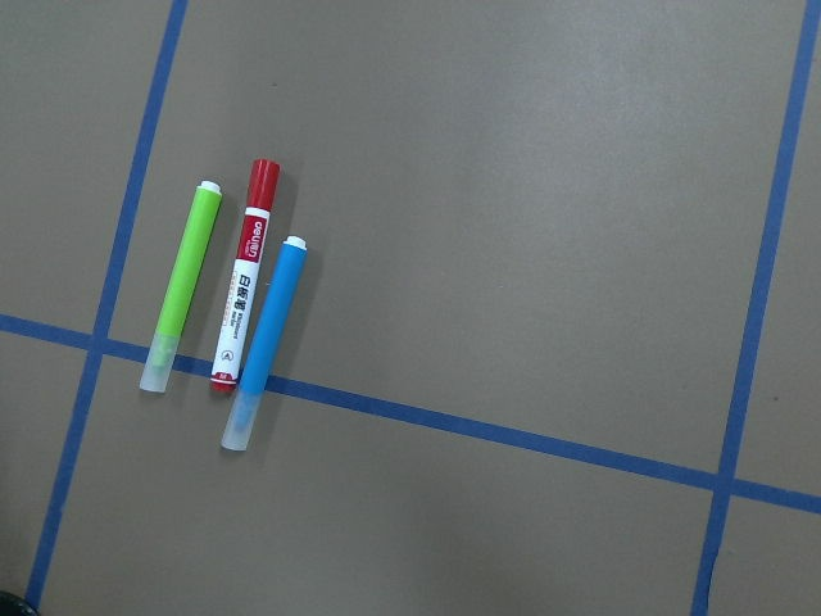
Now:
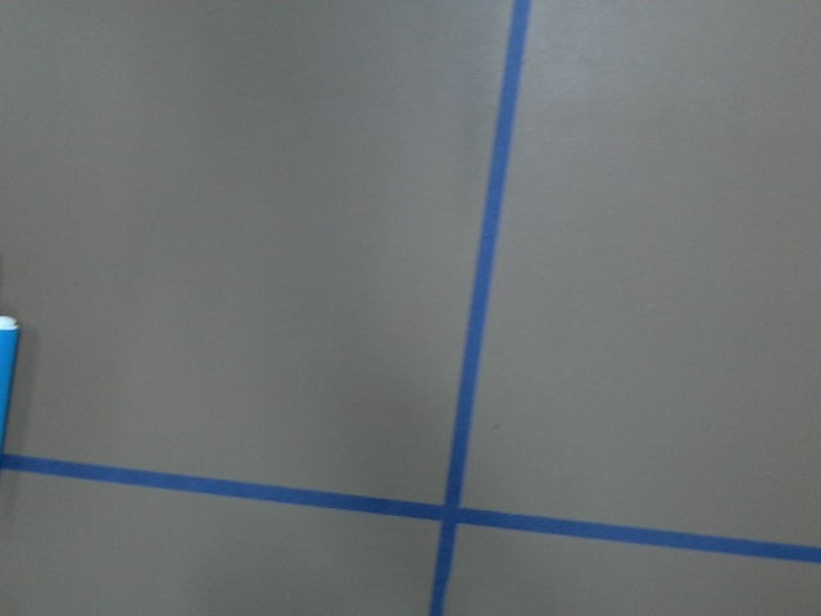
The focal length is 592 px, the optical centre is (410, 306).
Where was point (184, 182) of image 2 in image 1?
[488, 131]
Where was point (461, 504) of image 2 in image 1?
[735, 475]
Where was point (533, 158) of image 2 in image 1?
out of view
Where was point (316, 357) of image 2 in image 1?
[600, 309]
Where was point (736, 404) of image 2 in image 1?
out of view
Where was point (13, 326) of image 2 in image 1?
[304, 247]
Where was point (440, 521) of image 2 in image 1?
[713, 491]
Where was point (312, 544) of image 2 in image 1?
[577, 502]
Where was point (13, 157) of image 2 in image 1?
[326, 91]
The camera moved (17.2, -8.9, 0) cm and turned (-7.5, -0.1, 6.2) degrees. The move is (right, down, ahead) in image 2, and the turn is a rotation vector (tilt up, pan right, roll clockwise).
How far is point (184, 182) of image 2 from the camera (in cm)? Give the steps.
Match in image 1: (488, 131)
Lens distortion: small
Corrected for the turn = (488, 131) rotated by (7.5, 0.1, -6.2) degrees = (468, 35)
Shift in x = 468 − 184 = 284 px
Pixels from centre = 468 − 410 = 58 px
Depth = (focal length × move right − pixels from centre × move ahead) ÷ shift = (592 × 17.2 − 58 × 0) ÷ 284 = (10182.4 − 0) ÷ 284 = 10182.4 ÷ 284 = 35.9 cm
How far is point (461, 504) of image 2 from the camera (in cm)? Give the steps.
Match in image 1: (735, 475)
Lens distortion: small
Corrected for the turn = (735, 475) rotated by (7.5, 0.1, -6.2) degrees = (740, 359)
Shift in x = 740 − 461 = 279 px
Pixels from centre = 740 − 410 = 330 px
Depth = (focal length × move right − pixels from centre × move ahead) ÷ shift = (592 × 17.2 − 330 × 0) ÷ 279 = (10182.4 − 0) ÷ 279 = 10182.4 ÷ 279 = 36.5 cm
